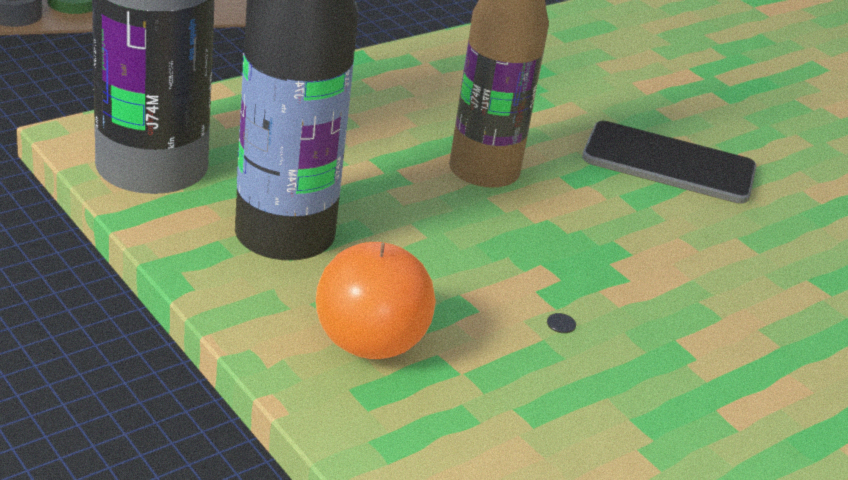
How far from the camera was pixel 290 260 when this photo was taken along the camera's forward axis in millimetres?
1012

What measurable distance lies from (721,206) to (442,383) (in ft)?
1.14

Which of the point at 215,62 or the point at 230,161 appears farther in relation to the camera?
the point at 215,62

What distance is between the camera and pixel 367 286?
2.915ft

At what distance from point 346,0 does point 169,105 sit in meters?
0.18

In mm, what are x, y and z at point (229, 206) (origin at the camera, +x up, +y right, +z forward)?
(26, -149, 1059)

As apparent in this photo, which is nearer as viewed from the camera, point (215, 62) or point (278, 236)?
point (278, 236)

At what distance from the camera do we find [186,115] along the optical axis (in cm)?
103.3

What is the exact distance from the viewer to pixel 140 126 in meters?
1.02

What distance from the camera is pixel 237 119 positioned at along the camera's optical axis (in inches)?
45.83

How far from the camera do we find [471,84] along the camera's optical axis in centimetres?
108.4

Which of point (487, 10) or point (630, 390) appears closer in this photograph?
point (630, 390)

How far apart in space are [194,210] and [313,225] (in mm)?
106

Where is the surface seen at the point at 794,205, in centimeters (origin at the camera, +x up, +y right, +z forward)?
(2.9, 31.1, 116.1)

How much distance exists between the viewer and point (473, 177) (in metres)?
1.12

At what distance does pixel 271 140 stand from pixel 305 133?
0.03 m

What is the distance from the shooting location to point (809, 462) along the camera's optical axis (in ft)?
2.96
